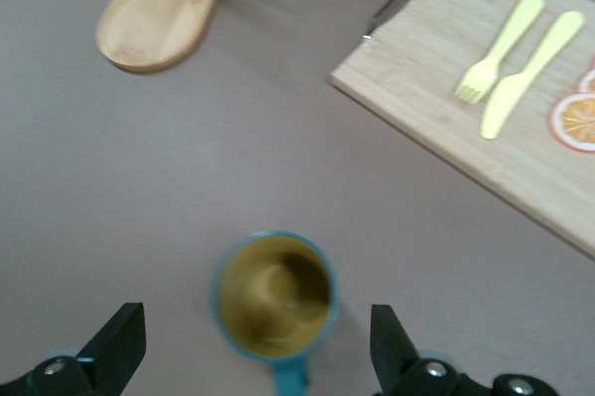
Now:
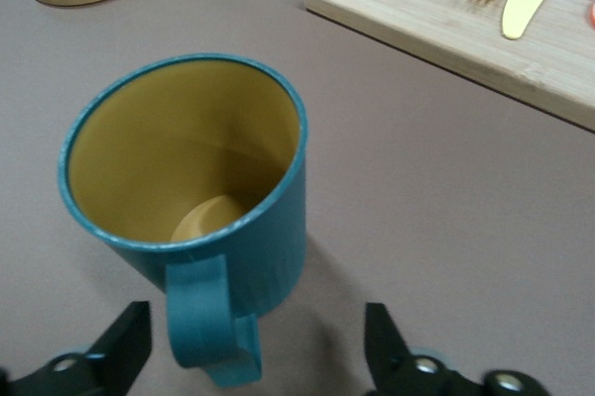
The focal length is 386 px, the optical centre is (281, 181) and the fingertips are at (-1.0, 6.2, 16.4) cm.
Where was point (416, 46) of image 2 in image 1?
[417, 136]
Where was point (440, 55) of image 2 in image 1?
[434, 148]
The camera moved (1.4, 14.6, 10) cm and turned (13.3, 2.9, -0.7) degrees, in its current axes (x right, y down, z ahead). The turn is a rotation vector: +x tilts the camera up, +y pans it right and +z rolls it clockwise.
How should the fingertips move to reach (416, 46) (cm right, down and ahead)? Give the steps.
In image 1: (417, 136)
Lens distortion: small
Corrected for the turn = (417, 136) rotated by (-13.3, -2.9, 0.7) degrees = (395, 228)
Parallax in y = 228 - 46 = 182 px
Pixels from centre = 228 - 181 = 47 px
Depth = (focal length * move down - pixels from centre * move ahead) / parallax = (386 * 14.6 - 47 * 10) / 182 = (5635.6 - 470) / 182 = 5165.6 / 182 = 28.4 cm
Right of the camera: about 10.0 cm
Down from the camera: about -10.1 cm
From the fingertips = (right, down, depth) - fingertips = (10.0, -10.1, 28.4) - (-1.0, 6.2, 16.4) = (11.0, -16.3, 12.0) cm
Between the fingers? no
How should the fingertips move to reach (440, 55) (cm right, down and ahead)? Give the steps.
In image 1: (434, 148)
Lens distortion: small
Corrected for the turn = (434, 148) rotated by (-13.3, -2.9, 0.7) degrees = (413, 240)
Parallax in y = 240 - 55 = 185 px
Pixels from centre = 240 - 181 = 59 px
Depth = (focal length * move down - pixels from centre * move ahead) / parallax = (386 * 14.6 - 59 * 10) / 185 = (5635.6 - 590) / 185 = 5045.6 / 185 = 27.3 cm
Right of the camera = (x - centre x) * depth / focal length = (440 - 281) * 27.3 / 386 = 11.2 cm
Down from the camera = (y - centre y) * depth / focal length = (55 - 181) * 27.3 / 386 = -8.9 cm
From the fingertips = (right, down, depth) - fingertips = (11.2, -8.9, 27.3) - (-1.0, 6.2, 16.4) = (12.2, -15.1, 10.9) cm
Between the fingers? no
